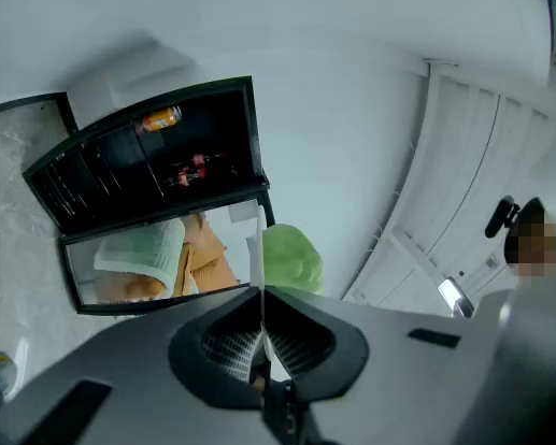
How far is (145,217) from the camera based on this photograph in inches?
18.78

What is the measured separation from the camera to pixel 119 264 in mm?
454

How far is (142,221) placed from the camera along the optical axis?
48.2cm

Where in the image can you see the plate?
(254, 255)

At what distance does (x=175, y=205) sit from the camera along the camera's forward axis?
1.669 ft

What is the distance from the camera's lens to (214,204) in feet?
1.800

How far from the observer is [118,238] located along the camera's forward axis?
50.6cm
